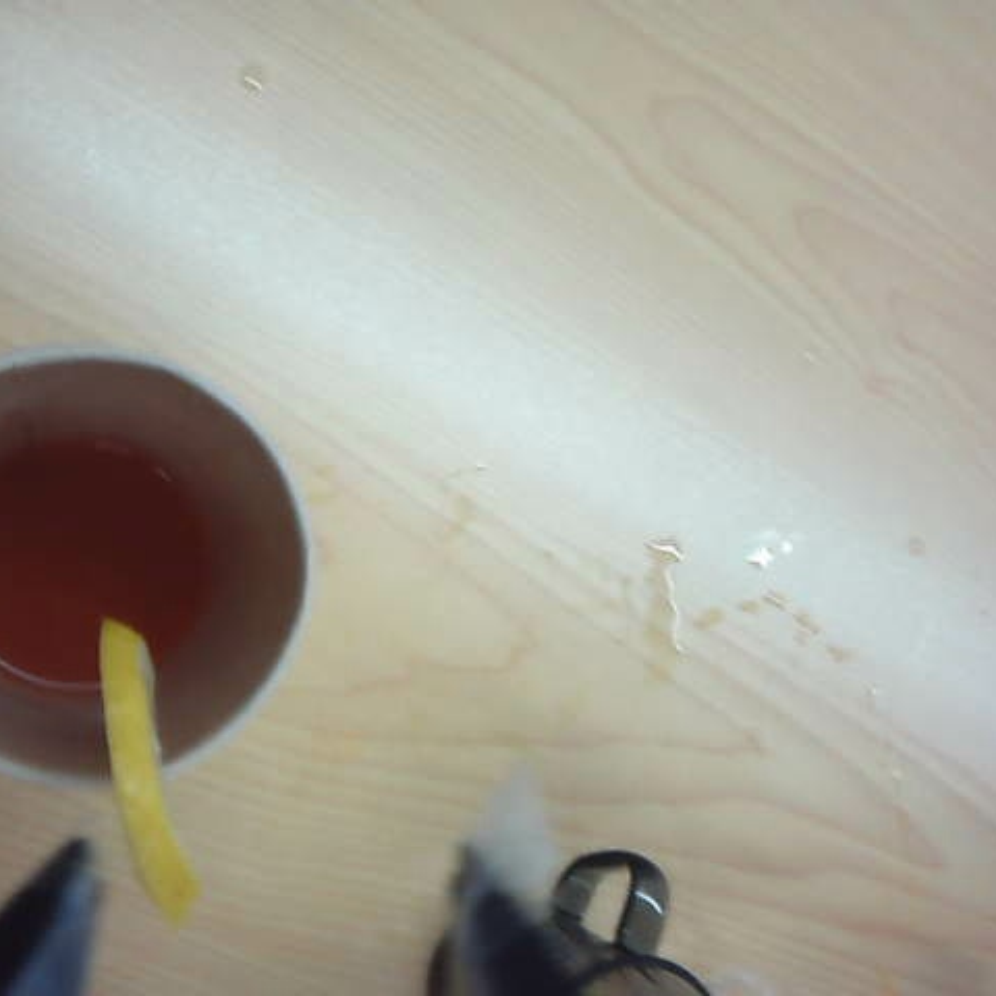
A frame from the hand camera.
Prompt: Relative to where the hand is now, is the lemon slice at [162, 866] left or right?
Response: Left

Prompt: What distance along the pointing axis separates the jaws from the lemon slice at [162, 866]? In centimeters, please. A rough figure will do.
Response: About 3 cm

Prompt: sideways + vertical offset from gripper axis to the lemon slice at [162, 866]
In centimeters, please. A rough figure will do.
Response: 2 cm left, 4 cm down

